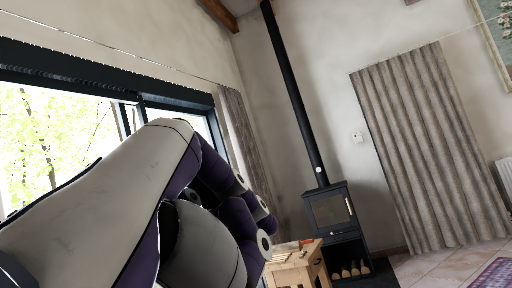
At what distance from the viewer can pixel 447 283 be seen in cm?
232.4

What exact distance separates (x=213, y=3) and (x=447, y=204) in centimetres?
336.9

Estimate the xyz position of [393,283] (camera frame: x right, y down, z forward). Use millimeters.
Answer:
(1230, 1247, 2581)

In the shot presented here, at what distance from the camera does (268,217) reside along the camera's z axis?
0.593ft

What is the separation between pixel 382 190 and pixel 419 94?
111.5 cm

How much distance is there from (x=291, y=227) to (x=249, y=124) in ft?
4.545

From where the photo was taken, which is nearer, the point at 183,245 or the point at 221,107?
the point at 183,245

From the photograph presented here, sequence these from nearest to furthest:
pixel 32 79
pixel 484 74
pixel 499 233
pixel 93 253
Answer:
pixel 93 253, pixel 32 79, pixel 499 233, pixel 484 74

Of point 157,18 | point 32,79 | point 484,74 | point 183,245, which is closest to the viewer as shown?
point 183,245

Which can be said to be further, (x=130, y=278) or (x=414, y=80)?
(x=414, y=80)

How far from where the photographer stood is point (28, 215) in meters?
0.072

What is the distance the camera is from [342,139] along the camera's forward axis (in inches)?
135.27

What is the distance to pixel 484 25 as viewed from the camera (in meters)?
3.028

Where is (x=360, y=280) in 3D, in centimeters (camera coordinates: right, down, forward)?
(102.8, 134.2, 283.8)

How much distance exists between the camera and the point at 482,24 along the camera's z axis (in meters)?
3.035

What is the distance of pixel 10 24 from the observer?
1.416 meters

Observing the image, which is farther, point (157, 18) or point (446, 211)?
point (446, 211)

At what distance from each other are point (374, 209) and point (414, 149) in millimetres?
807

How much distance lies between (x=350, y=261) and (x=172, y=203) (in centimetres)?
356.6

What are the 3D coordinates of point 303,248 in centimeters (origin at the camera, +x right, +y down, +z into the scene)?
(37.1, 81.5, 225.1)

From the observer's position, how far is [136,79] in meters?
2.074

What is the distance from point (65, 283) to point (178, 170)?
54mm

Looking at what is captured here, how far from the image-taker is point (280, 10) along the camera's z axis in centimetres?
371.9
